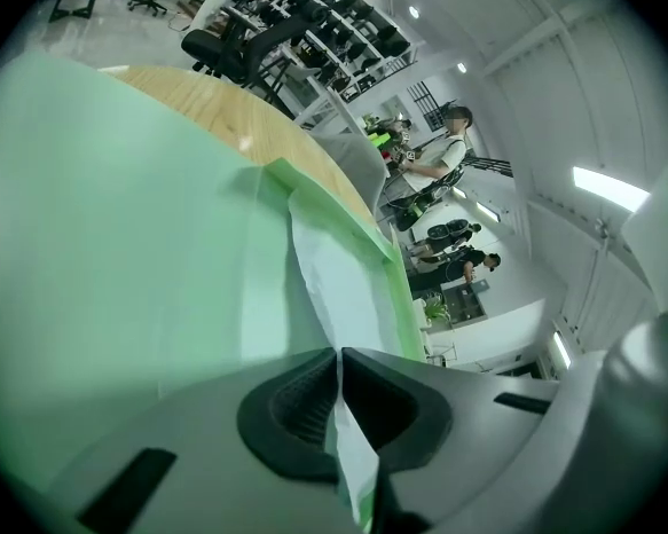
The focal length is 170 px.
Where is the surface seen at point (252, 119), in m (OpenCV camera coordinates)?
(-0.098, -0.179, 0.161)

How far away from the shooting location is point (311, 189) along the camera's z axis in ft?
0.48

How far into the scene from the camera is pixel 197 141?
0.10 metres

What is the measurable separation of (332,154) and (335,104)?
0.69 meters

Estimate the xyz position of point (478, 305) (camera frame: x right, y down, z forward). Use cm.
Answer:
(249.7, 66.7, 246.7)

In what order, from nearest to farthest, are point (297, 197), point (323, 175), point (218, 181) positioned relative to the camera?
point (218, 181) < point (297, 197) < point (323, 175)

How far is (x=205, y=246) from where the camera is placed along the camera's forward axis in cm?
9.0

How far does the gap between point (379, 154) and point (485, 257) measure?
2564 mm

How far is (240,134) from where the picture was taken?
13.9 cm

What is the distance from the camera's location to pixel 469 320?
239.3 cm

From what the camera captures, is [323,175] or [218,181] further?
[323,175]

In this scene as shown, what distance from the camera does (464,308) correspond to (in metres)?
2.60

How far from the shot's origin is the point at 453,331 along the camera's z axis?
2543 millimetres

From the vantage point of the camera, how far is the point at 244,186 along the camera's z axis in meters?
0.12

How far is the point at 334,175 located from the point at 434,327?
314.4 centimetres

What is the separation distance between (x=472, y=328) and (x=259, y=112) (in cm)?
351.8

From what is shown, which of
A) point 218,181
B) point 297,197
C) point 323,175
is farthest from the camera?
point 323,175

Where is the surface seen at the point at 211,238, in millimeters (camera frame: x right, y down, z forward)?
(-76, -18, 94)

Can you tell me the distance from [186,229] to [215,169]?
0.189 feet

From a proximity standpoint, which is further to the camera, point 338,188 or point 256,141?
point 338,188

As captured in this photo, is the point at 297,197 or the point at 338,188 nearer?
the point at 297,197

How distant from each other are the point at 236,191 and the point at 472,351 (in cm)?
411.4

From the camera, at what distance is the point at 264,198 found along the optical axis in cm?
14.3
